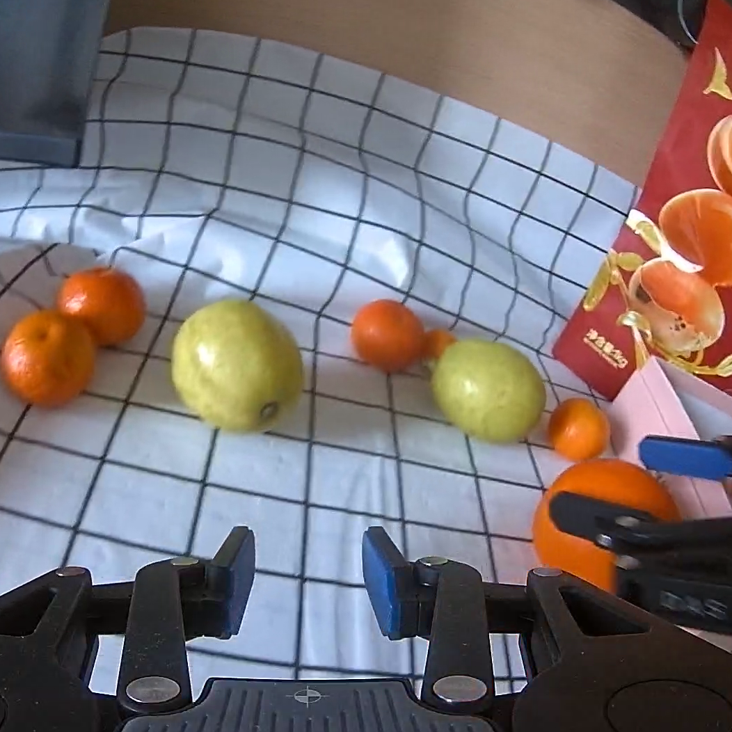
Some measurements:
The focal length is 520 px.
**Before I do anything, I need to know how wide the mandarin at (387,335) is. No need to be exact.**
49 mm

